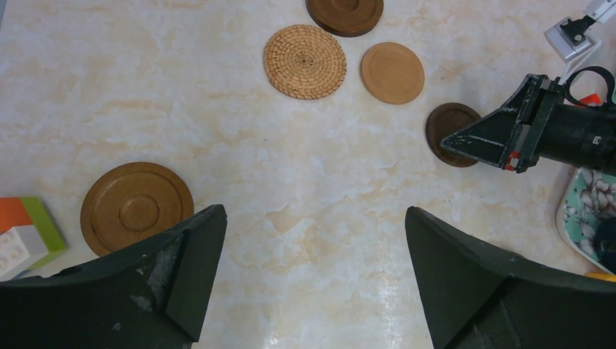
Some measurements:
**Which side of the image has the ringed brown coaster near x=137, y=201 in it, right or left?**
Left

**Would taping a card over the right half of the image leave the ringed brown coaster near x=137, y=201 mostly uncovered?**
Yes

